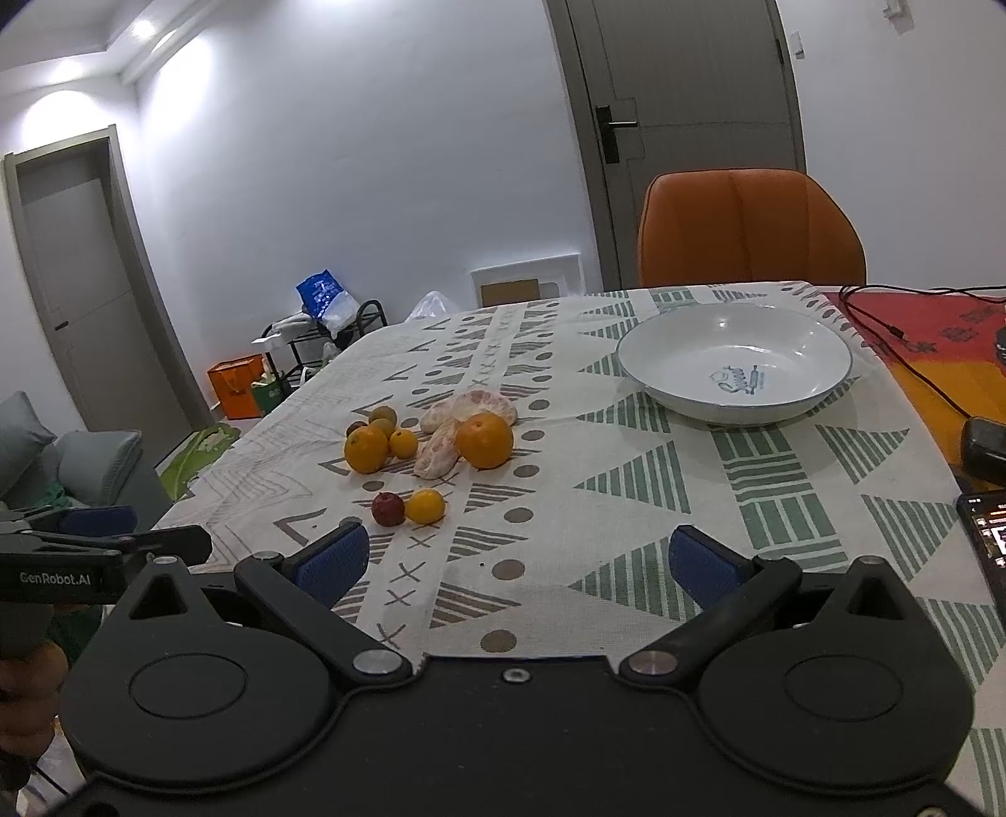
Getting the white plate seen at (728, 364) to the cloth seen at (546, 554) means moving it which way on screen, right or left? Left.
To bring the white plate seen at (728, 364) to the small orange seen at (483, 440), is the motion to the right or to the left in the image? Left.
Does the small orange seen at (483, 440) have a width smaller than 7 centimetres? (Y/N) Y.
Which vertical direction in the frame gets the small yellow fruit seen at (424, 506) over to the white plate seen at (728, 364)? Up.
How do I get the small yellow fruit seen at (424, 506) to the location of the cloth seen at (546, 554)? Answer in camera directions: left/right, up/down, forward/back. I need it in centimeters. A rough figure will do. 8 centimetres to the right, then 2 centimetres down, then 4 centimetres back.
